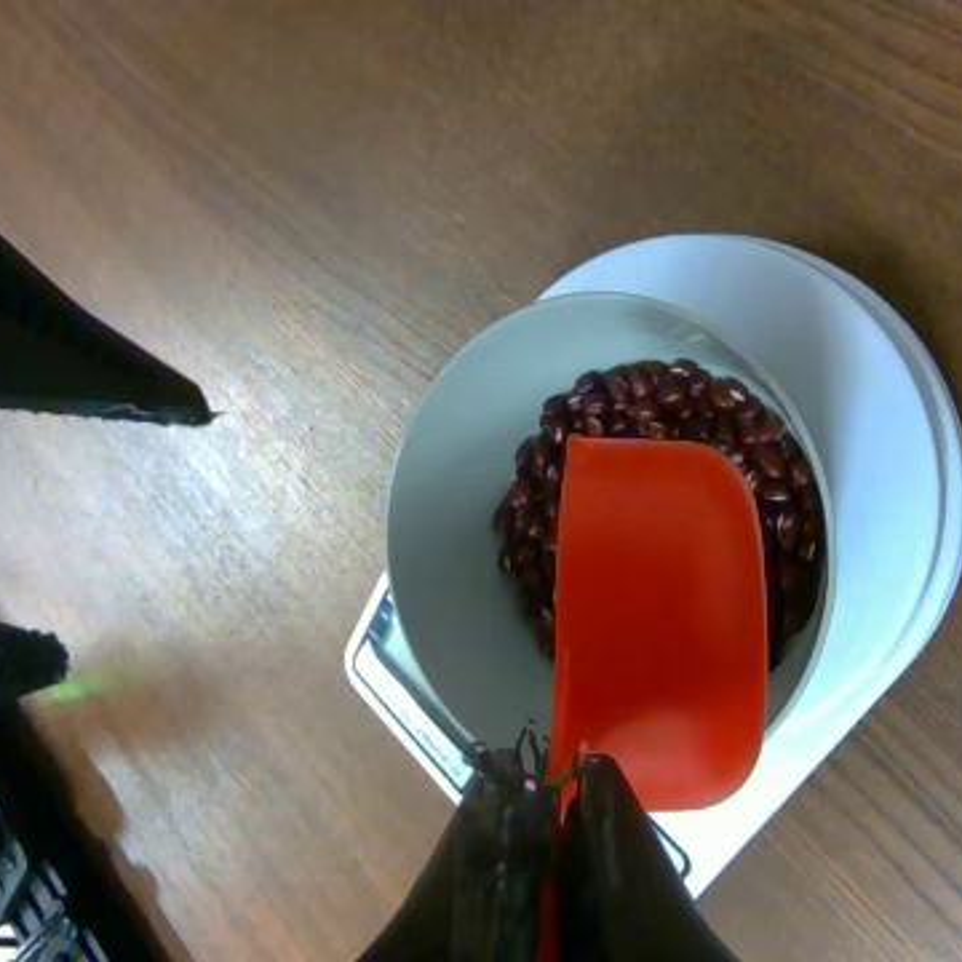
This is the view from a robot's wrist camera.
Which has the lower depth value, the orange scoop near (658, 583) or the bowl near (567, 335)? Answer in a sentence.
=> The nearer one is the orange scoop.
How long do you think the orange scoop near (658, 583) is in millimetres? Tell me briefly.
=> About 51 millimetres.
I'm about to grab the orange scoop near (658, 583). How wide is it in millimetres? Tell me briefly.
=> Best guess: 29 millimetres.
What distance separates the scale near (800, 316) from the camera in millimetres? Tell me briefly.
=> Around 224 millimetres.
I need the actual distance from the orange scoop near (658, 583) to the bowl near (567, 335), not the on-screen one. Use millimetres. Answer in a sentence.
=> The distance is about 121 millimetres.
